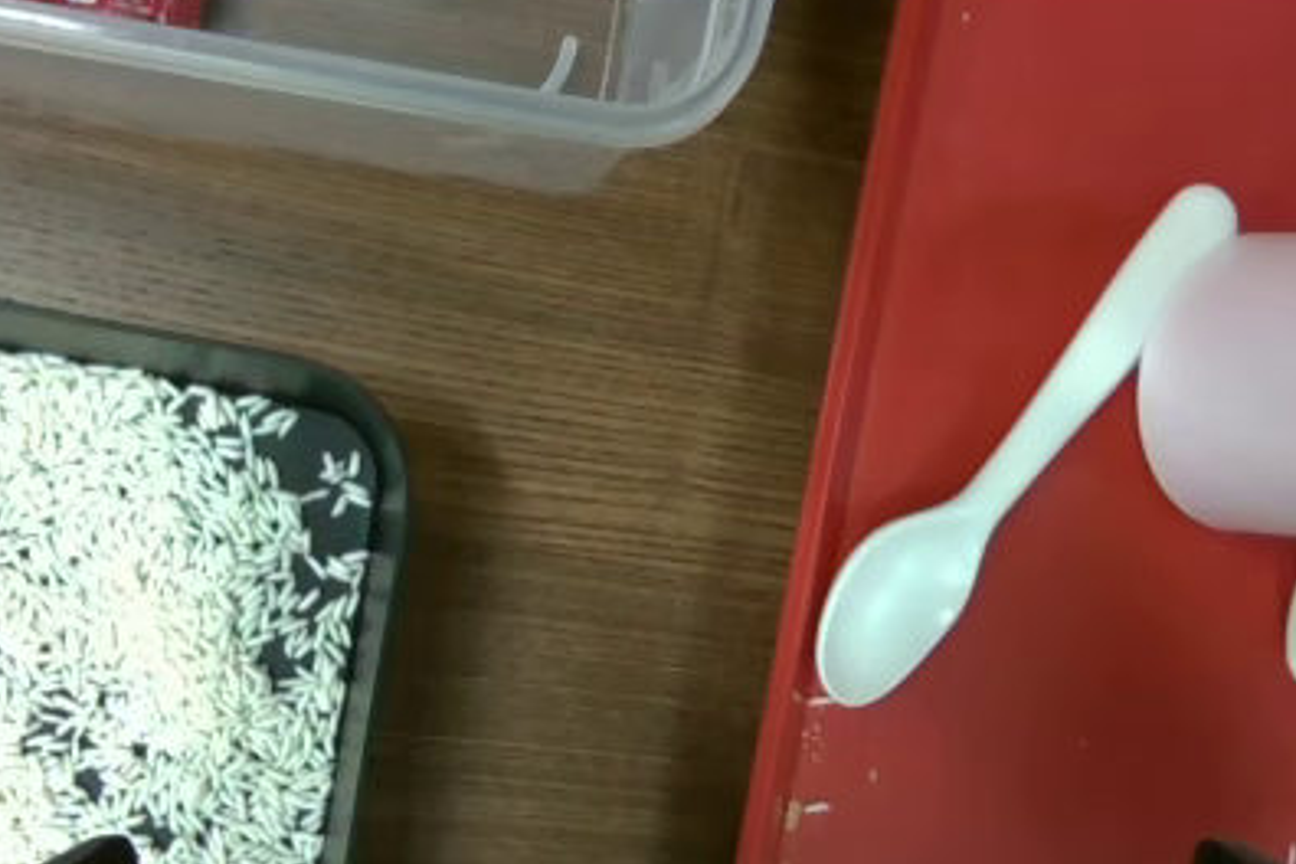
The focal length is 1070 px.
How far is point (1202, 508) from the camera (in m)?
0.269
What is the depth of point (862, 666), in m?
0.262
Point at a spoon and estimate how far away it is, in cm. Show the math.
Position in the image: (908, 577)
Opposite edges: (827, 688), (1202, 188)
Size in pixels = √((1202 − 827)² + (688 − 188)²) = 625 px
True size ≈ 15.6 cm
Distance from the camera = focal length × true size / size in pixels = 1070 × 15.6 / 625 = 26.7 cm
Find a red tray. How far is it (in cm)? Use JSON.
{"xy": [1134, 60], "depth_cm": 26.6}
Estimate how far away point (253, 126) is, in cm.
22.5
